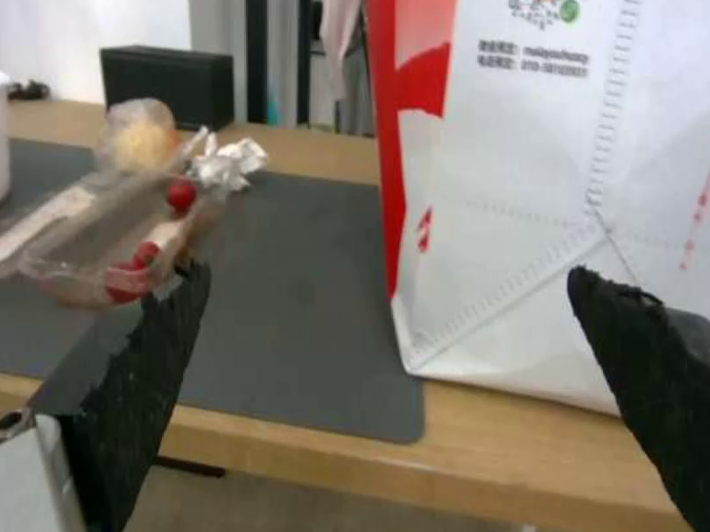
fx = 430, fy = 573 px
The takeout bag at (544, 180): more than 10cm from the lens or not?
yes

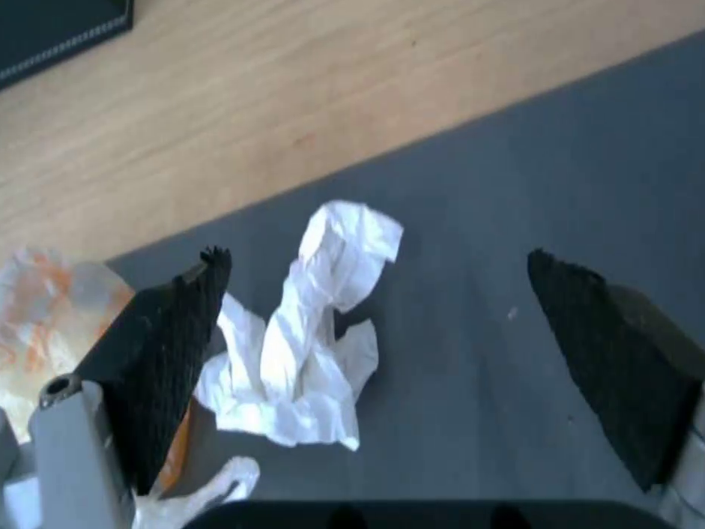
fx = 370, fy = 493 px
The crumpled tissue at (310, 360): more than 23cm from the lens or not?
no

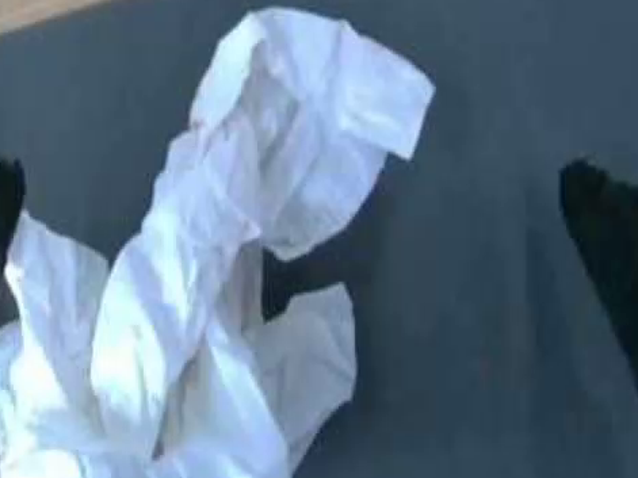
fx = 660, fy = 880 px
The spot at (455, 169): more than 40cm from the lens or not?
no

